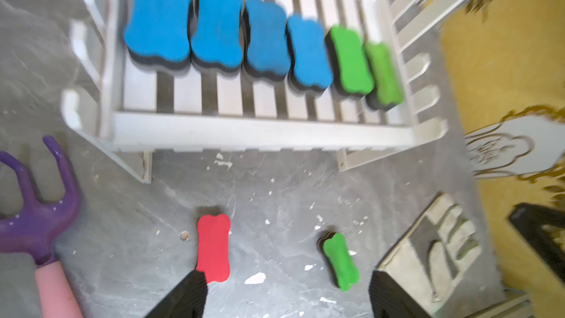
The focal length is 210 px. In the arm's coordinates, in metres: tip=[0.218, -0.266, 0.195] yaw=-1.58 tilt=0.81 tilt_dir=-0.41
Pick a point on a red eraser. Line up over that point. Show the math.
Red eraser: pixel (214, 226)
Going straight down, the gripper lands at: (228, 245)
Gap right in the image ≈ -0.018 m
Gap up in the image ≈ 0.021 m
Image right, in the arm's axes = (cos(yaw), sin(yaw)) = (cos(-1.58), sin(-1.58)) = (-0.009, -1.000)
Image up, in the arm's axes = (-sin(yaw), cos(yaw)) = (1.000, -0.009)
Move = gap right × image right + gap up × image up = -0.018 × (-0.009, -1.000) + 0.021 × (1.000, -0.009) = (0.021, 0.018) m
Target = tip + move = (0.218, -0.266) + (0.021, 0.018) = (0.239, -0.248) m
Length of the move = √(0.021² + 0.018²) = 0.028 m
Already lined up (within 0.02 m)? 0.028 ≥ 0.02, so no
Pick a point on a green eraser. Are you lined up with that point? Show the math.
Green eraser: pixel (385, 96)
Going straight down, the gripper lands at: (228, 245)
Gap right in the image ≈ 0.132 m
Gap up in the image ≈ 0.143 m
Image right, in the arm's axes = (cos(yaw), sin(yaw)) = (cos(-1.58), sin(-1.58)) = (-0.009, -1.000)
Image up, in the arm's axes = (-sin(yaw), cos(yaw)) = (1.000, -0.009)
Move = gap right × image right + gap up × image up = 0.132 × (-0.009, -1.000) + 0.143 × (1.000, -0.009) = (0.142, -0.133) m
Target = tip + move = (0.218, -0.266) + (0.142, -0.133) = (0.360, -0.399) m
Length of the move = √(0.142² + (-0.133)²) = 0.195 m
Lined up (within 0.02 m)? 0.195 ≥ 0.02, so no
